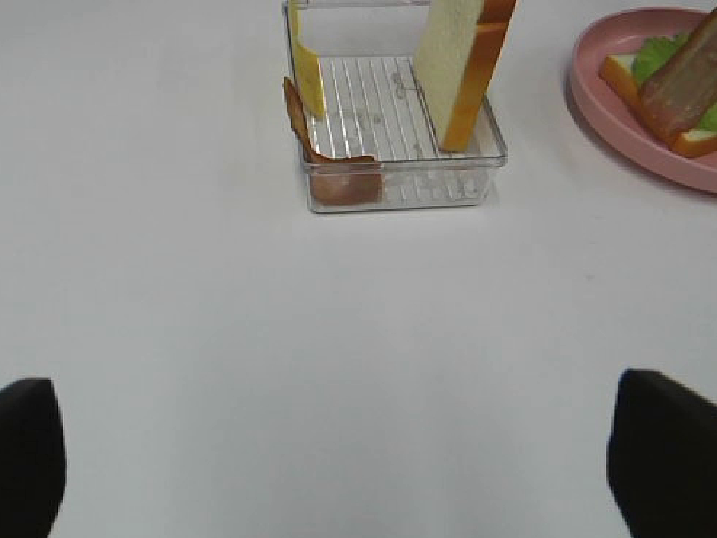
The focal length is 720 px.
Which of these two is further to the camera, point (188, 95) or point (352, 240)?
point (188, 95)

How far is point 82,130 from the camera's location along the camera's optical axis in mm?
510

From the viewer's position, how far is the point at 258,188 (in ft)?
1.61

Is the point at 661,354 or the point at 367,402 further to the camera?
the point at 661,354

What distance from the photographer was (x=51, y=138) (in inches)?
19.77

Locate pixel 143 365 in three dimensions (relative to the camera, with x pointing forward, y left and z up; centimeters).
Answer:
(39.9, 12.0, -5.4)

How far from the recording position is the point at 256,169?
501 mm

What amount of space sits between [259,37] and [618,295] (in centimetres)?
35.4

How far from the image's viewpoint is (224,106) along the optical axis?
21.24 inches

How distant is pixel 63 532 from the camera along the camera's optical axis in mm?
342

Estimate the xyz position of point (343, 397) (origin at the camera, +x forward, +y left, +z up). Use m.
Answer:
(0.398, 0.008, -0.071)

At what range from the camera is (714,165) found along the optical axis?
0.53m

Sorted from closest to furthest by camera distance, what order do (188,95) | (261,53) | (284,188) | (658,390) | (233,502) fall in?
(658,390) < (233,502) < (284,188) < (188,95) < (261,53)

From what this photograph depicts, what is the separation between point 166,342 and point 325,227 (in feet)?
0.42

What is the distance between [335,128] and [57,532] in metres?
0.32

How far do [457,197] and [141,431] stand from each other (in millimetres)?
252

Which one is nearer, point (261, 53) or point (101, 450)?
point (101, 450)

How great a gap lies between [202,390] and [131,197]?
156mm

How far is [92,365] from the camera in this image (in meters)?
0.40

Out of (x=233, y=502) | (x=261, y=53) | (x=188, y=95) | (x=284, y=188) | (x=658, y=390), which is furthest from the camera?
(x=261, y=53)

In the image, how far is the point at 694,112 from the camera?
529mm

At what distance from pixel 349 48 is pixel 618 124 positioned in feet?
0.72

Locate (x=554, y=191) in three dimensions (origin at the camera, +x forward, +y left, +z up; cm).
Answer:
(51.2, -13.9, 5.5)
